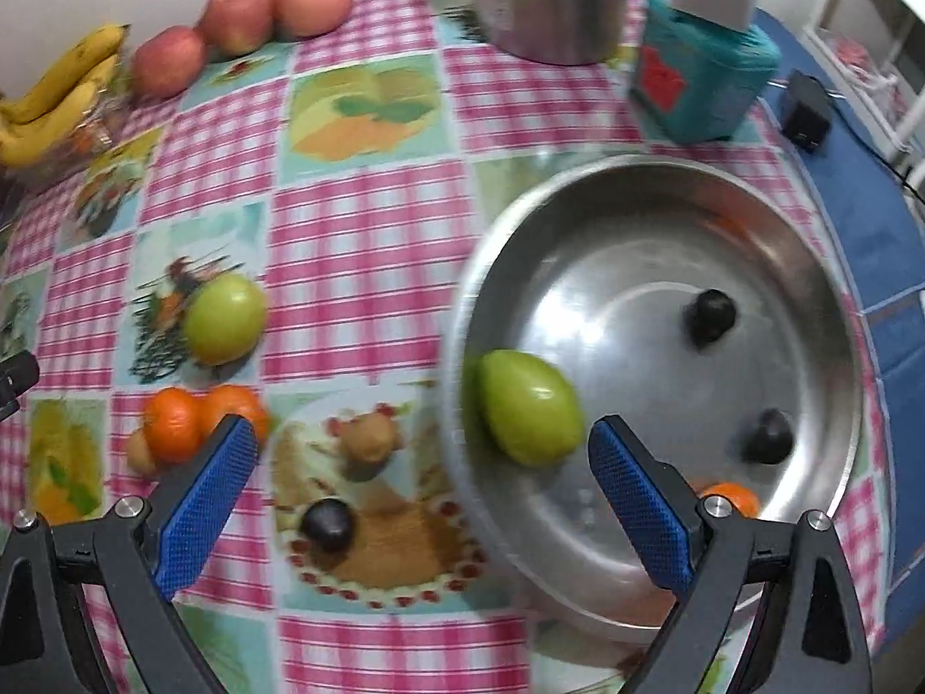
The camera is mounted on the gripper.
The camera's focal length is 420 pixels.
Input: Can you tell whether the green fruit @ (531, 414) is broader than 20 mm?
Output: Yes.
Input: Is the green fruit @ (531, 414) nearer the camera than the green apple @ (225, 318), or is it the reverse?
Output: The green fruit is nearer.
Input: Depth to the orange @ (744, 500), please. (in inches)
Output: That's 4.9 in.
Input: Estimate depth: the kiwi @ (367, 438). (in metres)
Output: Roughly 0.171 m.
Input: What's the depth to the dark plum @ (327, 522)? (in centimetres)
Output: Somewhere near 15.9 cm.
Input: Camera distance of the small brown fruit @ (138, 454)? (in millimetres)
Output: Close to 180 mm.
